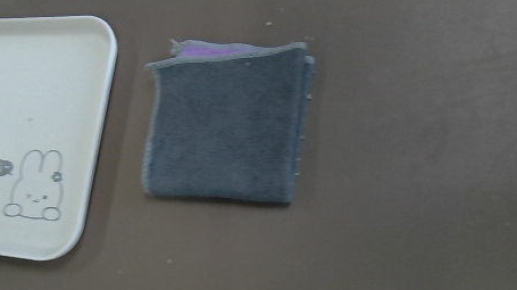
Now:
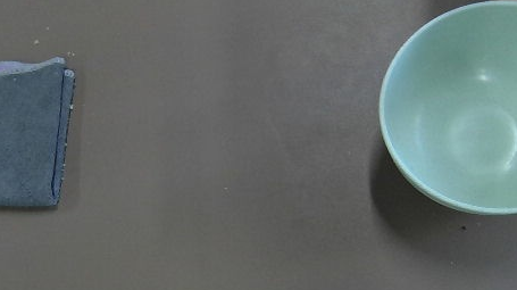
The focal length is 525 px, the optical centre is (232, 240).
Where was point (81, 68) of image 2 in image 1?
[320, 55]
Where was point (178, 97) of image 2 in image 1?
[438, 93]
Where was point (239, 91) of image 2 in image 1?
[514, 90]
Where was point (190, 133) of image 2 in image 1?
[452, 134]
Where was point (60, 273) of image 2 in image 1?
[294, 276]
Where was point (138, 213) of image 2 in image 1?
[387, 218]
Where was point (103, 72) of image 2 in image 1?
[347, 60]
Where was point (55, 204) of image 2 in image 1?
[289, 200]
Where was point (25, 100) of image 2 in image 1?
[259, 87]
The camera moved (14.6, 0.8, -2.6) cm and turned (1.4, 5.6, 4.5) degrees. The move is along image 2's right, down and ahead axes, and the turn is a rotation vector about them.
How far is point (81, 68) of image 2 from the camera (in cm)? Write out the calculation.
In image 1: (320, 55)
Lens distortion: small
Without the rotation = (320, 55) rotated by (-1.4, -5.6, -4.5) degrees = (254, 67)
Shift in x = 254 − 81 = 173 px
Pixels from centre = 254 − 232 = 22 px
Depth = (focal length × move right − pixels from centre × move ahead) ÷ shift = (525 × 14.6 − 22 × (-2.6)) ÷ 173 = (7665 − (-57.2)) ÷ 173 = 7722.2 ÷ 173 = 44.6 cm
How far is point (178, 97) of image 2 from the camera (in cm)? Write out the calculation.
In image 1: (438, 93)
Lens distortion: small
Without the rotation = (438, 93) rotated by (-1.4, -5.6, -4.5) degrees = (369, 98)
Shift in x = 369 − 178 = 191 px
Pixels from centre = 369 − 232 = 137 px
Depth = (focal length × move right − pixels from centre × move ahead) ÷ shift = (525 × 14.6 − 137 × (-2.6)) ÷ 191 = (7665 − (-356.2)) ÷ 191 = 8021.2 ÷ 191 = 42.0 cm
